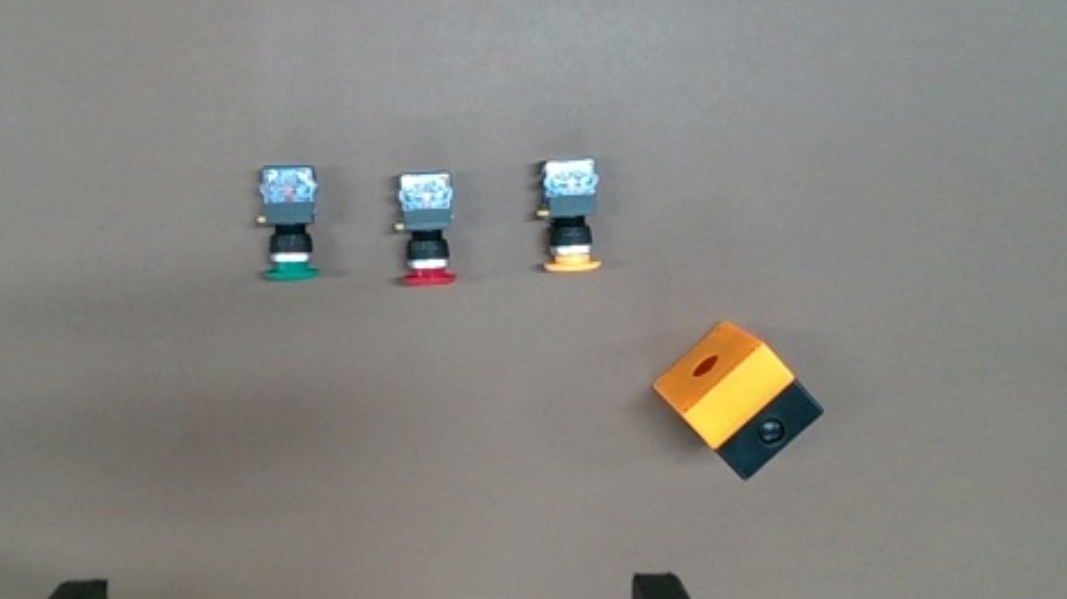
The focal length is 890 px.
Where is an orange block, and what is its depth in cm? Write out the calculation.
Location: (733, 375)
Opposite edges: (684, 417), (764, 345)
Size in the image = √((764 - 684)² + (417 - 345)²) = 108 px
Actual size ≈ 7.0 cm
Depth = focal length × actual size / size in the image = 890 × 7.0 / 108 = 57.7 cm
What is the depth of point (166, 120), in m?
0.611
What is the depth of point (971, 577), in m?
0.686
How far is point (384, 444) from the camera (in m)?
0.654
